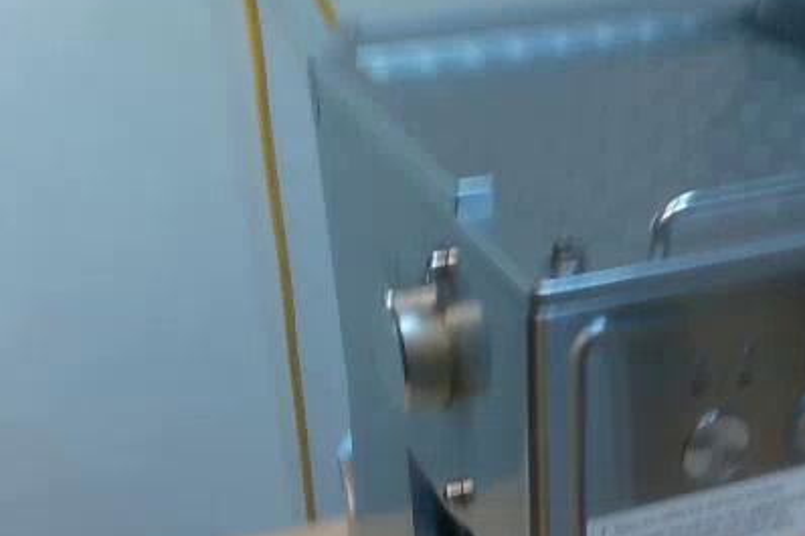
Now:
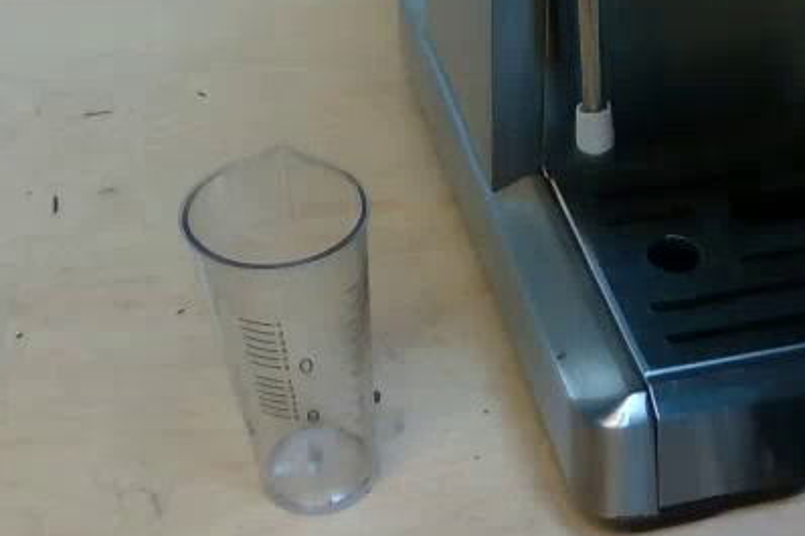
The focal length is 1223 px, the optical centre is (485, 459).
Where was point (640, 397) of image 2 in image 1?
out of view
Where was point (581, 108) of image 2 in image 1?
out of view
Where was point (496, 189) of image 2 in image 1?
out of view
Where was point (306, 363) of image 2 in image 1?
out of view
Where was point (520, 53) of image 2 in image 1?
out of view
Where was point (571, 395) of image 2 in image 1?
out of view
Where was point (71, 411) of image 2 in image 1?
out of view
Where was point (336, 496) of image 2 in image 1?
out of view
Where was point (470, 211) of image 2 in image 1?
out of view
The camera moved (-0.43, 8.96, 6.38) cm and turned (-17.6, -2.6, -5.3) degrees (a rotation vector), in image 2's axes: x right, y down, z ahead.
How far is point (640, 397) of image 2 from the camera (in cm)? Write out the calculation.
In image 1: out of view, so can't triangulate
Depth ~ 37.7 cm
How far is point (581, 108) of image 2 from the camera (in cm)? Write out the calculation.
In image 1: out of view, so can't triangulate
Depth ~ 41.1 cm
